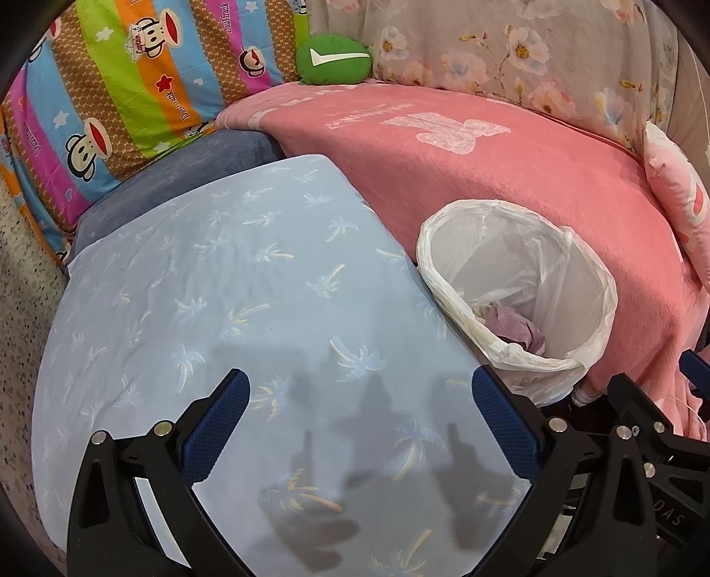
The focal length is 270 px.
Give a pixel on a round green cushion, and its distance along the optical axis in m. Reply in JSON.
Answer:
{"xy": [333, 58], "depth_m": 0.888}

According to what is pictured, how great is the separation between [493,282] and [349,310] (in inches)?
11.35

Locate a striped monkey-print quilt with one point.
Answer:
(111, 88)

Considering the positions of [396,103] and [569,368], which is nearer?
[569,368]

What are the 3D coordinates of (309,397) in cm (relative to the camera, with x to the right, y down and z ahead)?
(-4.2, 8.6, 20.4)

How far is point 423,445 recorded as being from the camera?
0.571 feet

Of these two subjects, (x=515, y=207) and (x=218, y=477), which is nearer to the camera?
(x=218, y=477)

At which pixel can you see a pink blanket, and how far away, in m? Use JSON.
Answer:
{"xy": [511, 178], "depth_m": 0.344}

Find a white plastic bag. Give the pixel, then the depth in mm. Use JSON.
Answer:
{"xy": [448, 249], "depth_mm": 351}

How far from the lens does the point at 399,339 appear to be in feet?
0.767

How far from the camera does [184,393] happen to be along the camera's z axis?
7.98 inches

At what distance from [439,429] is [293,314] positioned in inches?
6.60

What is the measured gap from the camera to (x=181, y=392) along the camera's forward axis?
0.203m

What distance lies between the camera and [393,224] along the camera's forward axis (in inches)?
20.88

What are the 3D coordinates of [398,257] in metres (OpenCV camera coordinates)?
(0.041, -0.037, 0.298)

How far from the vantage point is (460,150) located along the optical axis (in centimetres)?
39.6

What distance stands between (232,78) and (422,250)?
110.7 centimetres

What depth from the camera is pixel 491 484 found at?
14.6 centimetres

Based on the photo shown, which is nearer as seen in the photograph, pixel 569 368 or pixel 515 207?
pixel 569 368

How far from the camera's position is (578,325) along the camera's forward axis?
10.86 inches

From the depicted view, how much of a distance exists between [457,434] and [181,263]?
38.4cm
